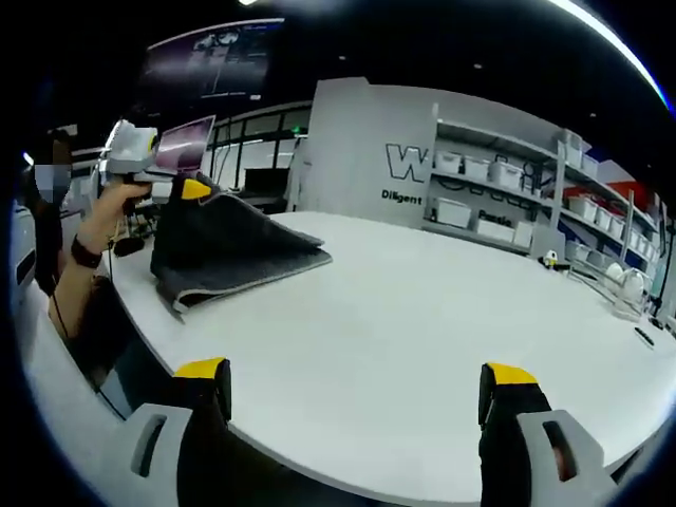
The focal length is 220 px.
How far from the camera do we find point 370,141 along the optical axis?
2648 millimetres

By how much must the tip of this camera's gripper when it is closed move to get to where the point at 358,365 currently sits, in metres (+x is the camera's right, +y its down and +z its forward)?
(-0.001, 0.047, 0.074)

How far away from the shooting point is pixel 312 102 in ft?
10.633

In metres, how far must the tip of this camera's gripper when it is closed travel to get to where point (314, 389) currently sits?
0.078

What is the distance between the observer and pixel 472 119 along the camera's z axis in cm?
216.5

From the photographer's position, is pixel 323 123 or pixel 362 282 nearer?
pixel 362 282

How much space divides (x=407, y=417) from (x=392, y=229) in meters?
0.974

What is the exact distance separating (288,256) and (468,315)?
1.168ft

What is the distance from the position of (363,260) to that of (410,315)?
24.8 centimetres

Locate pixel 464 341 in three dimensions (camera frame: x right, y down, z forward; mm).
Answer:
(151, 104, 249)

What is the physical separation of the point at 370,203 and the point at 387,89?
1.708 metres

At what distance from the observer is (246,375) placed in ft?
0.542

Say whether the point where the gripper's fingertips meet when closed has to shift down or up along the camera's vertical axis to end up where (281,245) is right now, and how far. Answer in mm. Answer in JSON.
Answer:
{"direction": "up", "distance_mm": 88}

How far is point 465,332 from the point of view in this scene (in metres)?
0.272

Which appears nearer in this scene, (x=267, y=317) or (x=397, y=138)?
(x=267, y=317)

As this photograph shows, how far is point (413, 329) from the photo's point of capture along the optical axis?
274mm

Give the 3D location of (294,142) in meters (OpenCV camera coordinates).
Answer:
(-1.000, -2.213, 3.624)

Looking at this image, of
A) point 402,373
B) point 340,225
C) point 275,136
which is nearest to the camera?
point 402,373

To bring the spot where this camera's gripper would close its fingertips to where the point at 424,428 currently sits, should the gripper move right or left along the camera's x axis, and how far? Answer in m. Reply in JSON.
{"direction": "right", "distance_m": 0.048}

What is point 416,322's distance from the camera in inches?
11.39

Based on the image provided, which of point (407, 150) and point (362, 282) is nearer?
point (362, 282)

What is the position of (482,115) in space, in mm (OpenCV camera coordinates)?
(1786, -1948, 2098)

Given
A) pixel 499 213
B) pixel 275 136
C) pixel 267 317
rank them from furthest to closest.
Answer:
pixel 275 136, pixel 499 213, pixel 267 317

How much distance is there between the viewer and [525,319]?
0.307 meters

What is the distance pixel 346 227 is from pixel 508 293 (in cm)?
68.5

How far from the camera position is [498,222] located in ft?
7.792

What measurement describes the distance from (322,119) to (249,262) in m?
3.062
